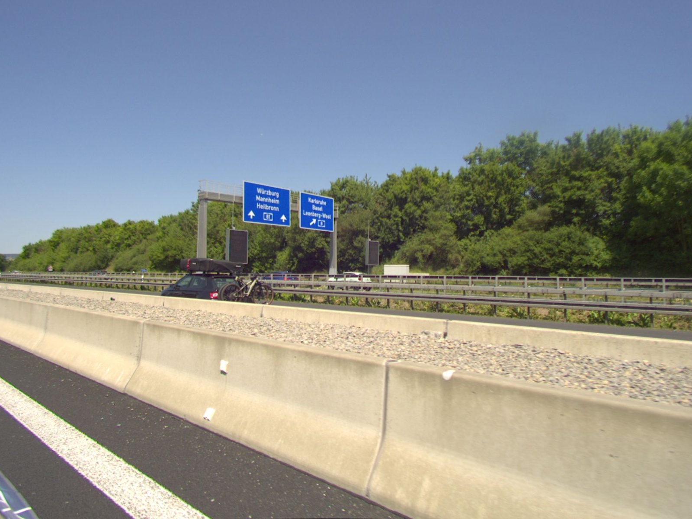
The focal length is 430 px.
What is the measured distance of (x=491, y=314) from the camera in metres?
18.5

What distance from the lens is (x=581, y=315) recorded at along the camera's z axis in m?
17.8

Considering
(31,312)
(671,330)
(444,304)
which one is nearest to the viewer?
(31,312)

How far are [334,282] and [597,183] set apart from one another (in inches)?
921

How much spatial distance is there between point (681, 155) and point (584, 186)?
26.1 ft

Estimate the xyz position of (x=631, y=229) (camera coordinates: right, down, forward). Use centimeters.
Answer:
(2143, -217, 3331)

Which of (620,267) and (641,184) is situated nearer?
(641,184)

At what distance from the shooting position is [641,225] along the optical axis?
31.5 m

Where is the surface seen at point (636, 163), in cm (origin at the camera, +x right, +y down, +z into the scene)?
(2077, -670, 3168)

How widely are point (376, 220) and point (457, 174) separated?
35.1ft

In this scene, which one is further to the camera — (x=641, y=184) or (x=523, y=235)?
(x=523, y=235)

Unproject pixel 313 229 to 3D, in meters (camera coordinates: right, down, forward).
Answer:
(-3.34, -2.99, 43.48)

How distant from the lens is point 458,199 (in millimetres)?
45702

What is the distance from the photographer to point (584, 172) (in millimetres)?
36430

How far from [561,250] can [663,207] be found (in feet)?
25.9

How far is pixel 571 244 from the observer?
3531cm

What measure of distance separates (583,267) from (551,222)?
5.95m

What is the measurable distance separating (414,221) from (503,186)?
10.2 metres

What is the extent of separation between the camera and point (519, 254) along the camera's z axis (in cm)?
3752

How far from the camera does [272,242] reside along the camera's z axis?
187 ft

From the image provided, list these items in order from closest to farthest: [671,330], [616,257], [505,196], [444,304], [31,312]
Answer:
1. [31,312]
2. [671,330]
3. [444,304]
4. [616,257]
5. [505,196]

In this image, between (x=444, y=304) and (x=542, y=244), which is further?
(x=542, y=244)

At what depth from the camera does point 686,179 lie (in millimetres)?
28562
